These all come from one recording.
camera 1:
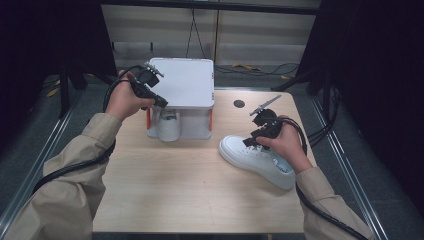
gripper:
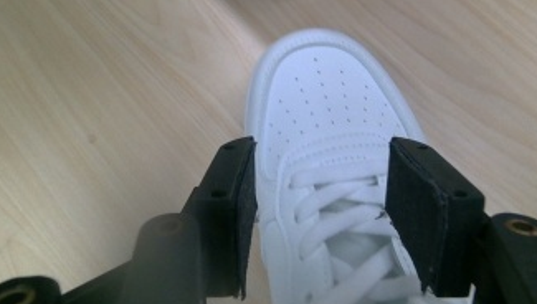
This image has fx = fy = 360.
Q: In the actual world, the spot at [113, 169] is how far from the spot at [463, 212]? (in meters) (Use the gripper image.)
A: 0.227 m.
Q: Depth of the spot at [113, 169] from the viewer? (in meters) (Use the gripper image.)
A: 0.246 m.
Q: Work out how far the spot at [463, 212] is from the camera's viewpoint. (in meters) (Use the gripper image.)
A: 0.070 m.
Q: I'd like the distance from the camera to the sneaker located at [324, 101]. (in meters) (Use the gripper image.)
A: 0.178 m.
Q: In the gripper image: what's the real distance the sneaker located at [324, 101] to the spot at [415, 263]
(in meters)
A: 0.107 m.
